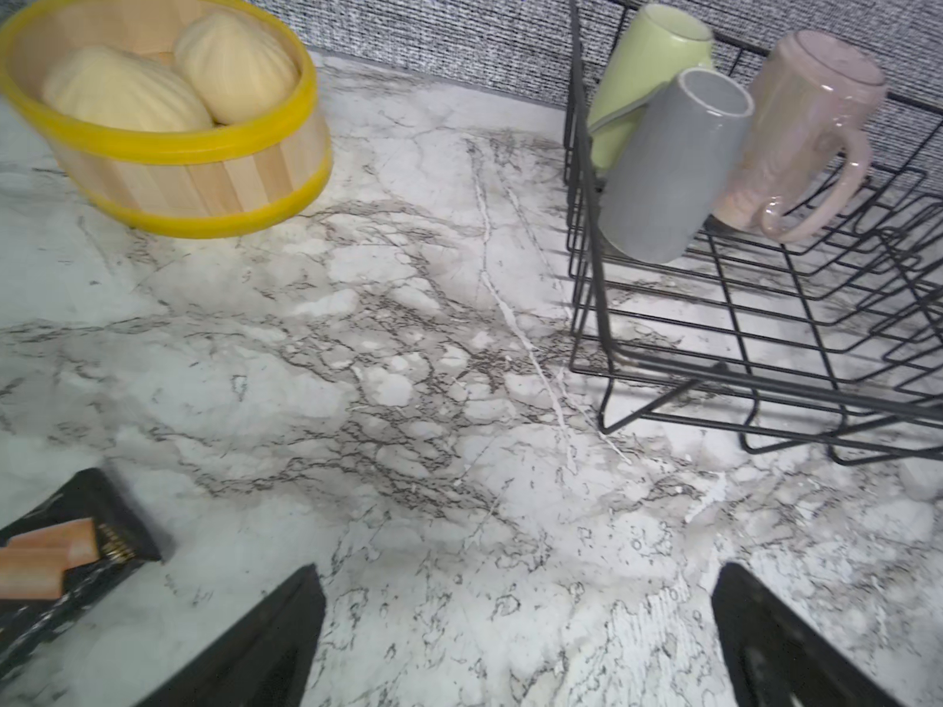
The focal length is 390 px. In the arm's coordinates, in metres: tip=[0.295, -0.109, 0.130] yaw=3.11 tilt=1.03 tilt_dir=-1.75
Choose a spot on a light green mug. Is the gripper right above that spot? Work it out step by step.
Light green mug: at (665, 45)
Going straight down, the gripper lands at: (453, 601)
Offset right in the picture ≈ 0.108 m
Offset up in the picture ≈ 0.310 m
Picture right, in the arm's axes = (cos(yaw), sin(yaw)) = (cos(3.11), sin(3.11)) = (-1.000, 0.032)
Picture up, in the arm's axes = (-sin(yaw), cos(yaw)) = (-0.032, -1.000)
Move = offset right × picture right + offset up × picture up = 0.108 × (-1.000, 0.032) + 0.310 × (-0.032, -1.000) = (-0.118, -0.307) m
Goal = tip + move = (0.295, -0.109) + (-0.118, -0.307) = (0.177, -0.416) m
Length of the move = √((-0.118)² + (-0.307)²) = 0.329 m
Lined up (within 0.02 m)? 0.329 ≥ 0.02, so no
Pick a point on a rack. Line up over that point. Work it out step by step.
Rack: at (873, 340)
Going straight down, the gripper lands at: (453, 601)
Offset right in the picture ≈ 0.369 m
Offset up in the picture ≈ 0.198 m
Picture right, in the arm's axes = (cos(yaw), sin(yaw)) = (cos(3.11), sin(3.11)) = (-1.000, 0.032)
Picture up, in the arm's axes = (-sin(yaw), cos(yaw)) = (-0.032, -1.000)
Move = offset right × picture right + offset up × picture up = 0.369 × (-1.000, 0.032) + 0.198 × (-0.032, -1.000) = (-0.375, -0.186) m
Goal = tip + move = (0.295, -0.109) + (-0.375, -0.186) = (-0.080, -0.295) m
Length of the move = √((-0.375)² + (-0.186)²) = 0.419 m
Lined up before moving (within 0.02 m)? 0.419 ≥ 0.02, so no
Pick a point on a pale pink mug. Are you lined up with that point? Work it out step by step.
Pale pink mug: at (818, 89)
Going straight down, the gripper lands at: (453, 601)
Offset right in the picture ≈ 0.212 m
Offset up in the picture ≈ 0.283 m
Picture right, in the arm's axes = (cos(yaw), sin(yaw)) = (cos(3.11), sin(3.11)) = (-1.000, 0.032)
Picture up, in the arm's axes = (-sin(yaw), cos(yaw)) = (-0.032, -1.000)
Move = offset right × picture right + offset up × picture up = 0.212 × (-1.000, 0.032) + 0.283 × (-0.032, -1.000) = (-0.221, -0.276) m
Goal = tip + move = (0.295, -0.109) + (-0.221, -0.276) = (0.074, -0.385) m
Length of the move = √((-0.221)² + (-0.276)²) = 0.354 m
Lined up (within 0.02 m)? 0.354 ≥ 0.02, so no
